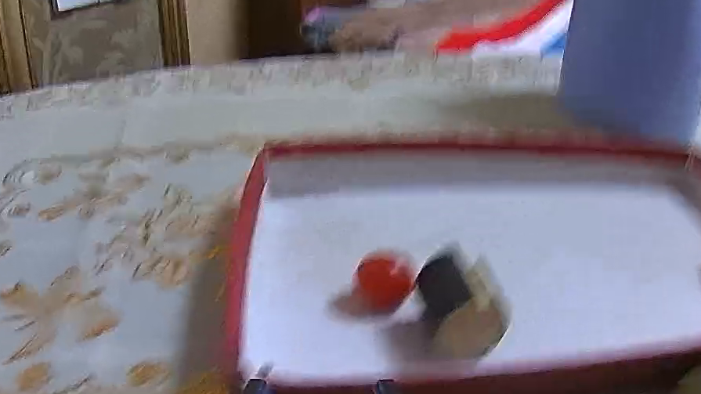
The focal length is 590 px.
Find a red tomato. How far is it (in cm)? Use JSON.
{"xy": [385, 274], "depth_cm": 26.6}
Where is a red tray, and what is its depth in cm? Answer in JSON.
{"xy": [598, 239], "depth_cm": 32.6}
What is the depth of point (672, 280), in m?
0.29
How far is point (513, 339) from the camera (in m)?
0.26
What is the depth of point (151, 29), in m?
1.00
